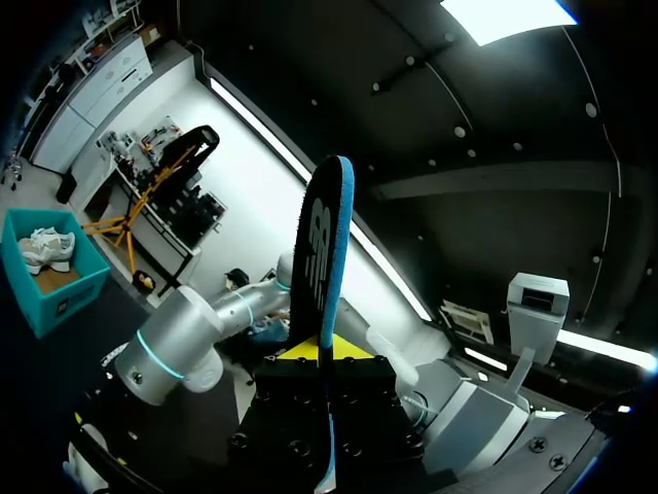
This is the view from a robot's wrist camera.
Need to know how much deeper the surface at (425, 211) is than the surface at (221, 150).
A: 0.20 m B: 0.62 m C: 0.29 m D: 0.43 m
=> D: 0.43 m
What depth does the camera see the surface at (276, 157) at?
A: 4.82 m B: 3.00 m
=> B: 3.00 m
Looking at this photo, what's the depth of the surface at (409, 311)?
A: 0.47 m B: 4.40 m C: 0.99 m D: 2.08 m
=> B: 4.40 m
